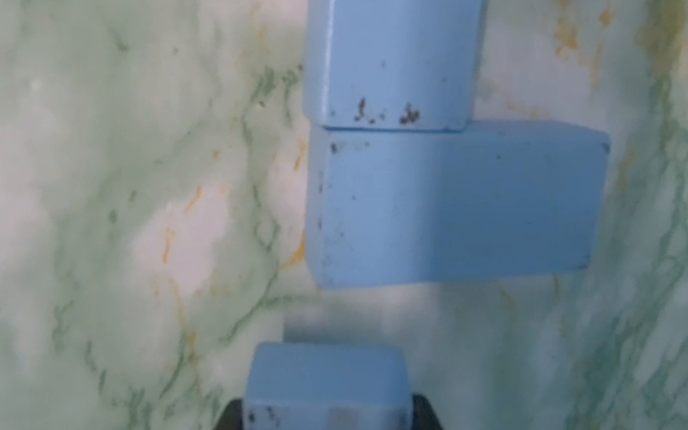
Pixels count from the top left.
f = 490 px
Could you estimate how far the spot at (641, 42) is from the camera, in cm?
The depth is 11.7 cm.
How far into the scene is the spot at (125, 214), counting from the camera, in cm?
I'd estimate 9.3 cm.
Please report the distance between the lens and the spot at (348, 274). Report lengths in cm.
Around 9.5 cm.
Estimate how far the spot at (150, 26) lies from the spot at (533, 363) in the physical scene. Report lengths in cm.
The distance is about 12.2 cm.
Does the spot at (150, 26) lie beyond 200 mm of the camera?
No
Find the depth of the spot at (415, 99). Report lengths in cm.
The depth is 8.8 cm.
